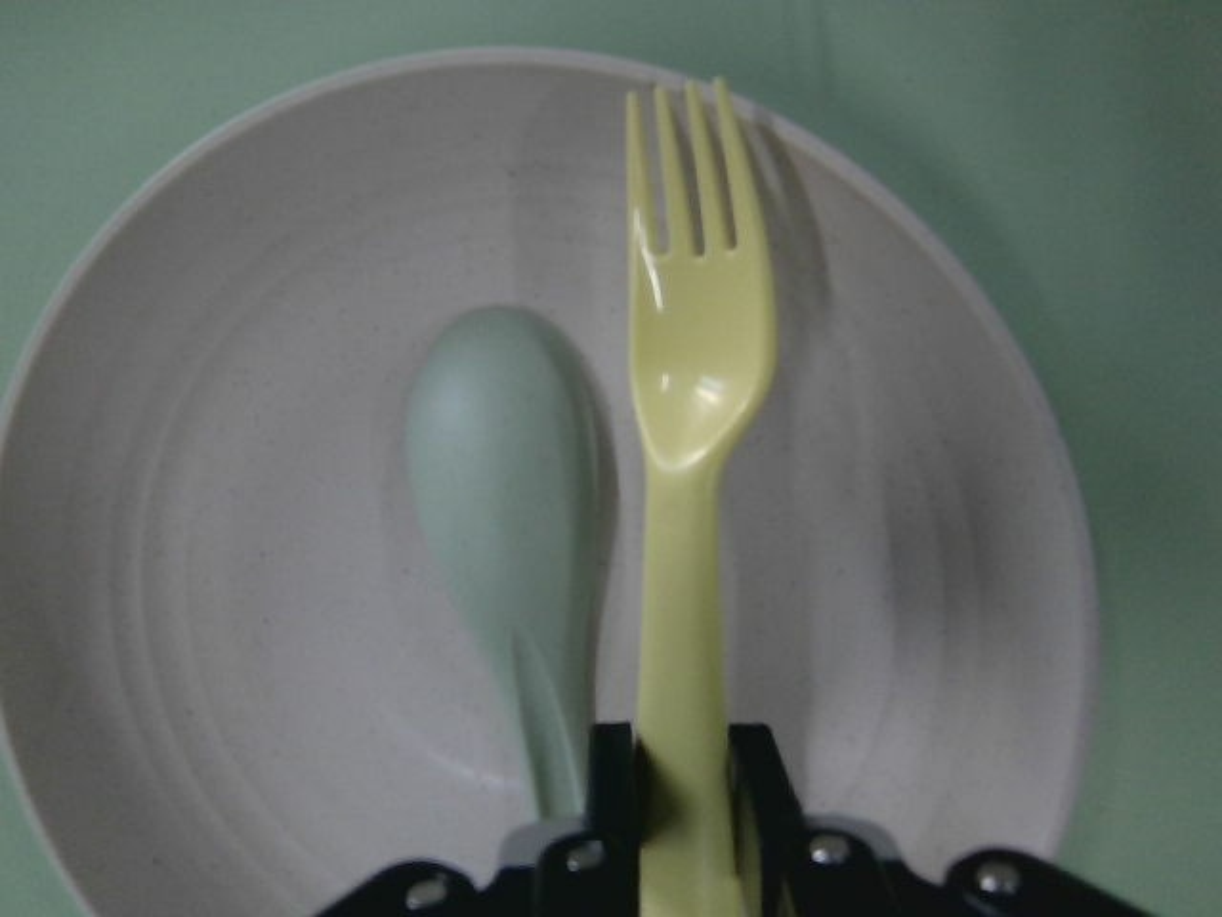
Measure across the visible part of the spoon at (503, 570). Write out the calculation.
Actual span ≈ 3.1 cm
Edge pixels: (448, 585), (607, 545)
Span in the image = √((607 − 448)² + (585 − 545)²) = 164 px
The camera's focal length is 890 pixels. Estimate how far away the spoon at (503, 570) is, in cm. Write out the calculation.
Distance from the camera = focal length × actual span / span in the image = 890 × 3.1 / 164 = 16.8 cm
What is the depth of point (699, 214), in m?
0.160
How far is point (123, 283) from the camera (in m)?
0.160
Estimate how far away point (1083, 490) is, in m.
0.165
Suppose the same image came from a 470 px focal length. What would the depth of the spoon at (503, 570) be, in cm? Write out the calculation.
Distance from the camera = focal length × actual span / span in the image = 470 × 3.1 / 164 = 8.9 cm
